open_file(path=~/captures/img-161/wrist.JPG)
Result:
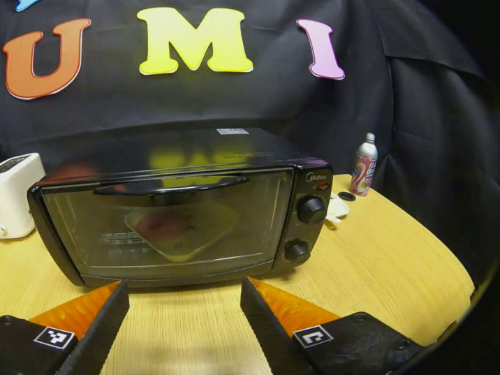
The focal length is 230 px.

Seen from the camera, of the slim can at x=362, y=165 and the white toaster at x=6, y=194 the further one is the slim can.
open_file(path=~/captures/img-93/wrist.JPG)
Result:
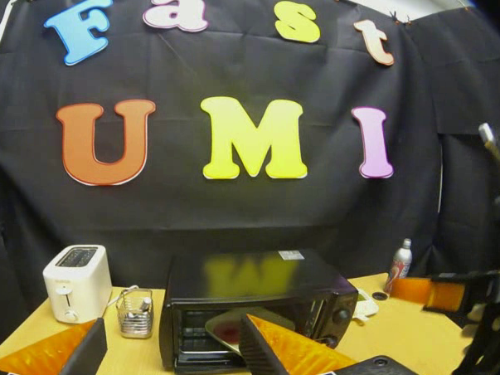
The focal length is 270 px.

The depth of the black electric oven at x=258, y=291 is 386mm.
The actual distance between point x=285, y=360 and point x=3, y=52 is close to 1102mm.
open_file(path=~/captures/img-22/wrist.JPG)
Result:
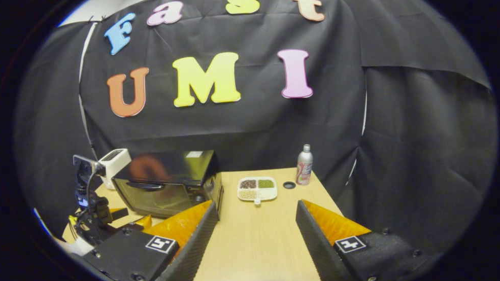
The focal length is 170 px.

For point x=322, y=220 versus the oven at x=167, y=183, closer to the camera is point x=322, y=220.
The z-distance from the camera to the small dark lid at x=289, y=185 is 651mm.
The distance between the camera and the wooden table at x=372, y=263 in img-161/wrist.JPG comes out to 335mm.
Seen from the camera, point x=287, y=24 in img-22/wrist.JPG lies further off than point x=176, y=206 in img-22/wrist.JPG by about 219mm.
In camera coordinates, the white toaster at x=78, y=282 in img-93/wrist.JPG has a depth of 410mm.
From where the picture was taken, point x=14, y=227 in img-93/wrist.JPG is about 571mm away.
